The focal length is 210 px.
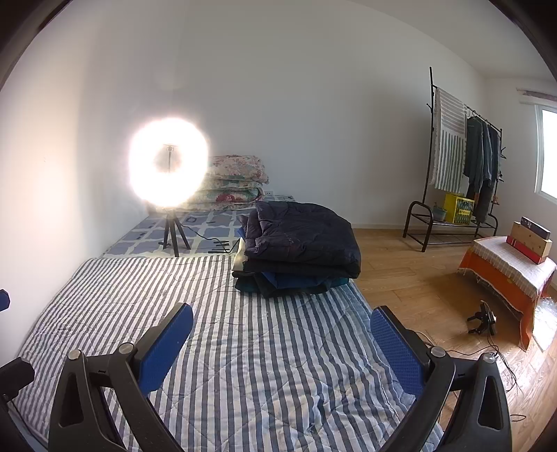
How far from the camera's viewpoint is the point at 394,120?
5.107ft

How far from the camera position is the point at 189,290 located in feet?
1.74

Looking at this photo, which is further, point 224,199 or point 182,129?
point 224,199

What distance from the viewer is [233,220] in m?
1.13

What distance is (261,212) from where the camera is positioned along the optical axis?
0.61m

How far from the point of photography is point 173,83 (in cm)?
125.0

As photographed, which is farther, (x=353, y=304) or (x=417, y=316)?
(x=417, y=316)

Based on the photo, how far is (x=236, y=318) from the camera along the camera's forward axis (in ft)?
1.48

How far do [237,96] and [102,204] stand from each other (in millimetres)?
1279

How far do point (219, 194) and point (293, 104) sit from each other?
0.95 metres

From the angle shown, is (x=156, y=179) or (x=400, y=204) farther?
(x=400, y=204)

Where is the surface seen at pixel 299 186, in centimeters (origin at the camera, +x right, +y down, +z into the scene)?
(16.0, -44.3, 175.9)

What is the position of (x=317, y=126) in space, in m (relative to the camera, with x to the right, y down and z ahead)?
(0.297, -0.922, 1.558)

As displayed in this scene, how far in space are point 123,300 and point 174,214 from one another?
35.8 centimetres

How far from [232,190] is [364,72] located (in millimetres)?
1577

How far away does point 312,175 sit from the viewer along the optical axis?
5.671 feet

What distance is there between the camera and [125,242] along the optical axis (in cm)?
83.0

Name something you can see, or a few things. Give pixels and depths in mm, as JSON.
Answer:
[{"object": "dark padded jacket", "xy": [303, 240], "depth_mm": 503}]
